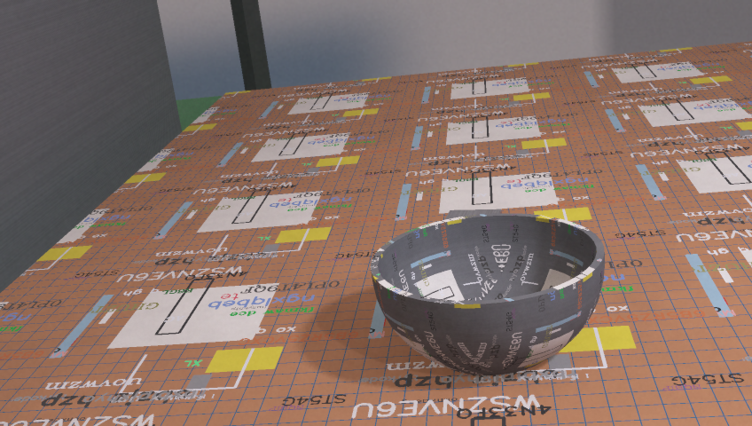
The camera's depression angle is 19°.
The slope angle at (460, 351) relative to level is 65°.
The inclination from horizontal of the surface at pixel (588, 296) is 83°.
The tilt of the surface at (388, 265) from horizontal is 85°.
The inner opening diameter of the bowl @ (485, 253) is 5 inches.
